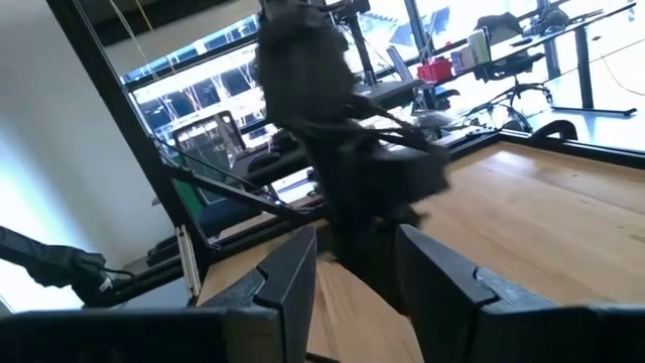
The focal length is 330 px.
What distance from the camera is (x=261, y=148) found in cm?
136.1

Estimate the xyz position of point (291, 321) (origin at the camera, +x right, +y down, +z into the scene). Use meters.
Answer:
(-0.008, 0.029, 0.067)

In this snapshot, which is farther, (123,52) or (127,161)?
(127,161)

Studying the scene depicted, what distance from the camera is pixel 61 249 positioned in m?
0.678

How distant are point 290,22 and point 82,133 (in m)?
3.303

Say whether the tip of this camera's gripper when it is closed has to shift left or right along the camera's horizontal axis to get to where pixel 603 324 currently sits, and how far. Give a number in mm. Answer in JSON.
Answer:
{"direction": "right", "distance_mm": 20}

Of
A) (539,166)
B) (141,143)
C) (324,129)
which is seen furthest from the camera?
(141,143)

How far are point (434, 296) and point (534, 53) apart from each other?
4.136m

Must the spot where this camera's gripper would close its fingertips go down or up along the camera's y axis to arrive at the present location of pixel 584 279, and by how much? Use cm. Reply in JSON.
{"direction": "down", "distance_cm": 8.5}

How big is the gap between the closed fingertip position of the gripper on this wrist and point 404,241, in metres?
0.019

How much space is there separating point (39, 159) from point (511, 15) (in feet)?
14.763

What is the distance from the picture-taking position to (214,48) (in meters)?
2.889

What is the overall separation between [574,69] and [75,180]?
4.712 metres

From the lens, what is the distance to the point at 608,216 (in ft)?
1.339

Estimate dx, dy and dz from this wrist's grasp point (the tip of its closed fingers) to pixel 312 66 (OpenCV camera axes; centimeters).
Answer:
(-2.0, -8.8, 8.8)

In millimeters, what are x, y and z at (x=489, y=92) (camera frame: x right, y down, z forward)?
(1701, -938, 3428)

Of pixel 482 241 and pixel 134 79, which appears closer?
pixel 482 241

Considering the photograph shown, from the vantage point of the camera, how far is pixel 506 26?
3186mm

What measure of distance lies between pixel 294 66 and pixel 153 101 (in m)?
3.282

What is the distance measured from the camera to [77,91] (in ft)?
8.730

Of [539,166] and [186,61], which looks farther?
[186,61]

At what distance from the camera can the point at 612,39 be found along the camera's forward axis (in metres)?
2.899

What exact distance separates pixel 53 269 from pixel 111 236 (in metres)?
2.799

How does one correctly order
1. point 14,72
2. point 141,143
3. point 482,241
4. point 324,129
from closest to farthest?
1. point 324,129
2. point 482,241
3. point 141,143
4. point 14,72

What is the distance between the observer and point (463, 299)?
0.063m

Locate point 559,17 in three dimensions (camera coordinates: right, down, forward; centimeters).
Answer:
(182.6, -128.9, 254.1)

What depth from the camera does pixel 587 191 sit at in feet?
1.545
